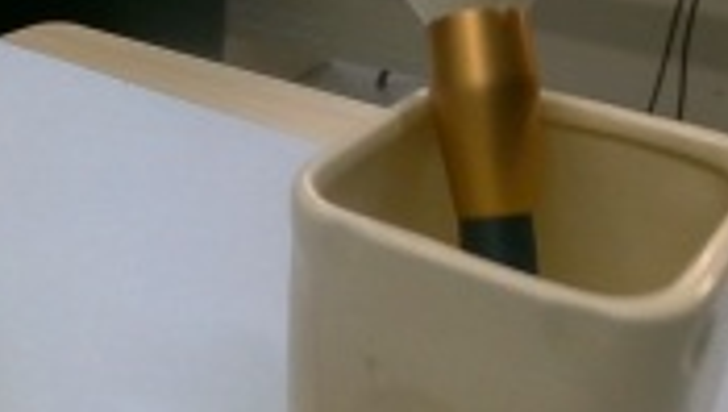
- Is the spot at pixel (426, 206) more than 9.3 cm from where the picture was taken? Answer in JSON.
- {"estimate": true}
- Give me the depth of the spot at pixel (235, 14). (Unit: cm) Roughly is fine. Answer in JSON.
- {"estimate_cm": 173}
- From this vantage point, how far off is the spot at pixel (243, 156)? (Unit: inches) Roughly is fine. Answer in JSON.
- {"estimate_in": 17}
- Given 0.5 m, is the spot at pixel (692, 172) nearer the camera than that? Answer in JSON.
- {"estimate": true}
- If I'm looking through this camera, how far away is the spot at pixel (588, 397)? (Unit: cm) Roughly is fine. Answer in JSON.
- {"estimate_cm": 16}
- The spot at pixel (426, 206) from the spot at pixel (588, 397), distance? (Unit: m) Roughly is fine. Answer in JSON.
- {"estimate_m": 0.08}
